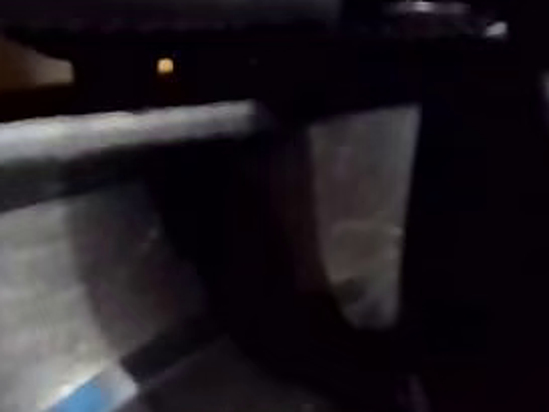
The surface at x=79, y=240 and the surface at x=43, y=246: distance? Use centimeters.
0.4 centimeters
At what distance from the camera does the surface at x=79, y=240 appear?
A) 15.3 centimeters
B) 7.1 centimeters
B) 7.1 centimeters
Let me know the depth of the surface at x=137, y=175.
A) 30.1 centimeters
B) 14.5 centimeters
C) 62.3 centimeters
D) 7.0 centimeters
D) 7.0 centimeters
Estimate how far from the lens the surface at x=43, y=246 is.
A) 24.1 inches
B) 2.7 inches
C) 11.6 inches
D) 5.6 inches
B) 2.7 inches
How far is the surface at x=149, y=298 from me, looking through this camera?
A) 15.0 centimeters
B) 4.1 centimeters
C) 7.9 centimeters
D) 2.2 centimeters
C) 7.9 centimeters
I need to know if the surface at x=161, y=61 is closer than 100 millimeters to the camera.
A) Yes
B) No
A) Yes
